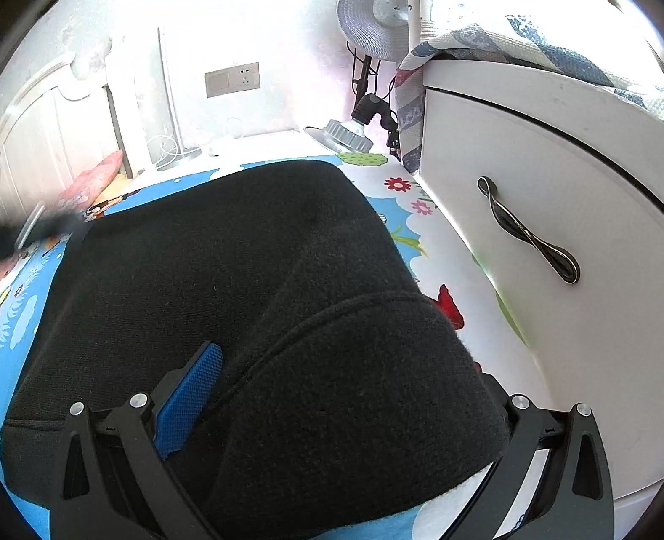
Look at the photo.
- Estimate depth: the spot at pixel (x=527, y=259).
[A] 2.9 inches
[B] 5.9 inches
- B
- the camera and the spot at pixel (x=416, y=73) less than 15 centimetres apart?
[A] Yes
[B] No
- B
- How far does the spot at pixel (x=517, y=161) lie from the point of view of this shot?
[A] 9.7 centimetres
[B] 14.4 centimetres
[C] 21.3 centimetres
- B
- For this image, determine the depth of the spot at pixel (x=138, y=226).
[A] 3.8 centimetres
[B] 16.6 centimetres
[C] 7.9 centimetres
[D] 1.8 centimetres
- B
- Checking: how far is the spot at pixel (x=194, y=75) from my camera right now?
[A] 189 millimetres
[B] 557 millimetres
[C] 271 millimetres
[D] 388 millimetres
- B
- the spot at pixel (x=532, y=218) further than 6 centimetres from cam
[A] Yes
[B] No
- A
